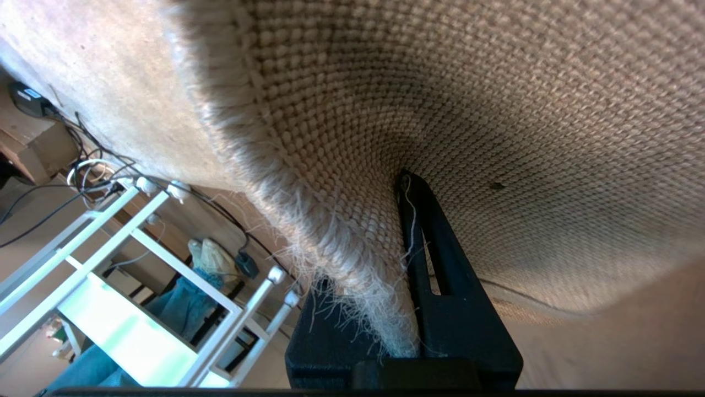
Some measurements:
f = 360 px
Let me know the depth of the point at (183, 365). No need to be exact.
About 1.0 m.
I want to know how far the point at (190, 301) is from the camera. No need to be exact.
About 1.2 m.
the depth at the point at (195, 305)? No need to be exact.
About 1.2 m.
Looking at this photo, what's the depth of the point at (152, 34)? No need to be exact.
About 0.4 m.
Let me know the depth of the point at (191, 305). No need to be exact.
About 1.2 m.
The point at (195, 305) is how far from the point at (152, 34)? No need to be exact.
About 1.0 m.
